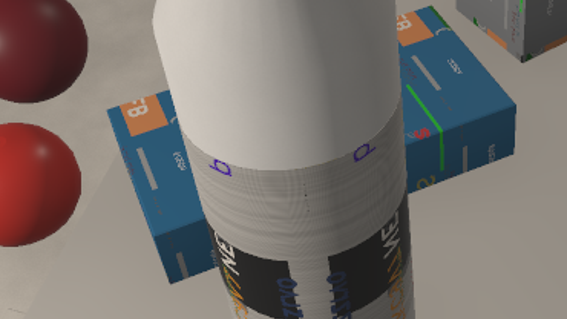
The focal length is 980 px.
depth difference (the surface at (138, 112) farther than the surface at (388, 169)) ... 18 cm
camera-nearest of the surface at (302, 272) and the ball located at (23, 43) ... the surface at (302, 272)
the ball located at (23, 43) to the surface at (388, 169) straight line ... 28 cm
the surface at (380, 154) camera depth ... 32 cm
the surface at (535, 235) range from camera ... 47 cm
